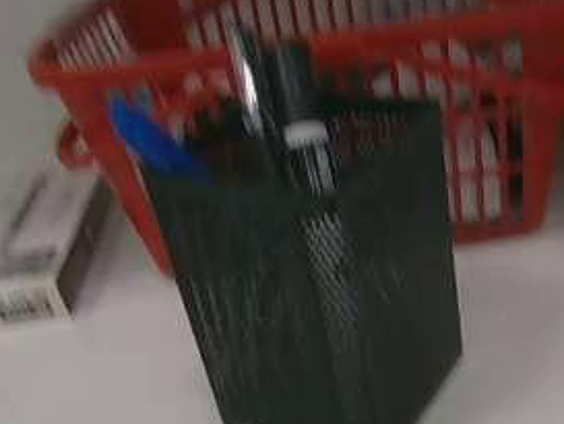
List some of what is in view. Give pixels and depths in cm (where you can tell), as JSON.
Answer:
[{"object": "black mesh pen holder", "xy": [323, 276]}, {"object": "red basket", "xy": [383, 32], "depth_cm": 32.2}]

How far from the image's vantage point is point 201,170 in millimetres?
262

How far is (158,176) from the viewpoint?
25.9 centimetres

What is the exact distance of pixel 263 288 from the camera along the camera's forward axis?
0.258 m

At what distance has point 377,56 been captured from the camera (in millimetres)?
327

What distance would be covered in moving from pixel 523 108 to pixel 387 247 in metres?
0.127

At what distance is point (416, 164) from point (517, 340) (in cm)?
10.4

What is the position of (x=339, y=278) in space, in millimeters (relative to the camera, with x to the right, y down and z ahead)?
(17, 20, 242)

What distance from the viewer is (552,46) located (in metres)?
0.336

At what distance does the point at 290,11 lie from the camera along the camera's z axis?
0.500 metres

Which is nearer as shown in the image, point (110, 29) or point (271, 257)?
point (271, 257)

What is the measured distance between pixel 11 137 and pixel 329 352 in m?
0.370

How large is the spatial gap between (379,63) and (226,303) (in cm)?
12.1

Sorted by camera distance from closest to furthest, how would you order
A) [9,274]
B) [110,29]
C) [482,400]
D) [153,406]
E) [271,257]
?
[271,257], [482,400], [153,406], [9,274], [110,29]

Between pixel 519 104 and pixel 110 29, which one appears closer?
pixel 519 104

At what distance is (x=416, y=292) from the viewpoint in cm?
27.4

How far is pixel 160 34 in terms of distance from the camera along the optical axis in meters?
0.499

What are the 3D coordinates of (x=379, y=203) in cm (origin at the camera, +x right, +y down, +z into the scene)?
(2.9, -0.2, 24.5)
